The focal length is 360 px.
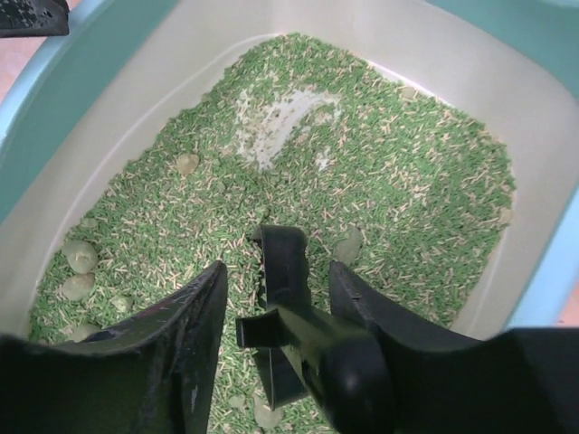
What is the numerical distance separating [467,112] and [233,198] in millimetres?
211

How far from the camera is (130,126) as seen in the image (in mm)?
301

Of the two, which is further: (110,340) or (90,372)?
(110,340)

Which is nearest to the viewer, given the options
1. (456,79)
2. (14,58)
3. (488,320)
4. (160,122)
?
(488,320)

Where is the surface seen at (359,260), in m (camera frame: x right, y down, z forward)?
(0.056, 0.032, 0.281)

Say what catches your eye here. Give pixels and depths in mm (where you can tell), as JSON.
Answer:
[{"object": "litter", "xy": [389, 181], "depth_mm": 292}, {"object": "scoop handle", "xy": [317, 335]}]

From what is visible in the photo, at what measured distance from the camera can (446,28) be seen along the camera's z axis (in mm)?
245

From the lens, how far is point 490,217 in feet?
0.888

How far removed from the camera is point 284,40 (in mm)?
333

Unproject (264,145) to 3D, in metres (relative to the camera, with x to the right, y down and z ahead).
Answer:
(-0.023, -0.070, 0.330)

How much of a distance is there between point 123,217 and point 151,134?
79 mm

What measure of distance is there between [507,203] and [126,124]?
314 mm

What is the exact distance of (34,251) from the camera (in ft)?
0.924

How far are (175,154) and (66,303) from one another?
157 mm

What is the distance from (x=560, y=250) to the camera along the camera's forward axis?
137mm

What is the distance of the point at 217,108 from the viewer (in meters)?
0.340

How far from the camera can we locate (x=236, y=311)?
0.275m

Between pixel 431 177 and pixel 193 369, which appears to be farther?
pixel 431 177
